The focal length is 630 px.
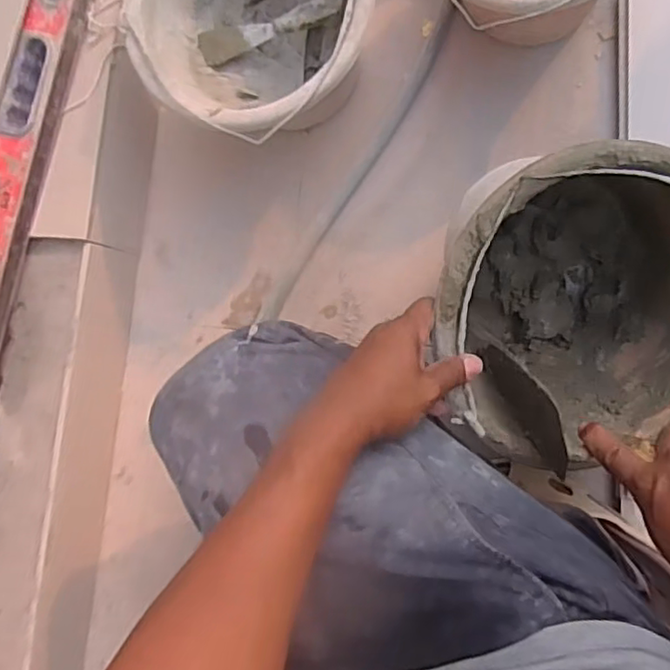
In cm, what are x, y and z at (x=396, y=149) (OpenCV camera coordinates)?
(7.6, -21.8, 72.4)

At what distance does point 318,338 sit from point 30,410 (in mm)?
387

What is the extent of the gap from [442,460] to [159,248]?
45.1cm

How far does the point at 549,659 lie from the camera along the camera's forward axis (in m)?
0.369

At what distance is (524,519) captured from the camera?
44.0 centimetres

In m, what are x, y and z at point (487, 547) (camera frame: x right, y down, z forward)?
(0.094, 0.127, 0.379)

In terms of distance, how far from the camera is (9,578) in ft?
2.481

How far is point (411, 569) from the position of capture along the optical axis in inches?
15.07

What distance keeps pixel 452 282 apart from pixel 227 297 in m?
0.389

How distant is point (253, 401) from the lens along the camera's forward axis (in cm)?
48.9

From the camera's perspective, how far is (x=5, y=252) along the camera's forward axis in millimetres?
737

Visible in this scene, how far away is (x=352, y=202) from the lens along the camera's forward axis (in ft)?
2.447

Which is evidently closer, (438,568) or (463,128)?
(438,568)

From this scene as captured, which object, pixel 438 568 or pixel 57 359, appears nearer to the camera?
pixel 438 568

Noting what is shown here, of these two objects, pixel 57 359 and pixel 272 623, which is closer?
pixel 272 623

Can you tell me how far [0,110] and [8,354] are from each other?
26.3 cm

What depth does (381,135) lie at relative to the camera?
730mm

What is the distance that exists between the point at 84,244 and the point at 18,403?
19.0 centimetres

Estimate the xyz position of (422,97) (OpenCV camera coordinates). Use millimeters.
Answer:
(105, -279, 715)

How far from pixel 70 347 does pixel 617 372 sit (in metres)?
0.576

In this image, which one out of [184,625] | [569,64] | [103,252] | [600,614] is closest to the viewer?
[184,625]

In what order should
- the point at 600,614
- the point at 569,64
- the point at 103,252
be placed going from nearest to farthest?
the point at 600,614 → the point at 569,64 → the point at 103,252

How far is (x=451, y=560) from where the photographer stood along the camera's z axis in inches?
14.93
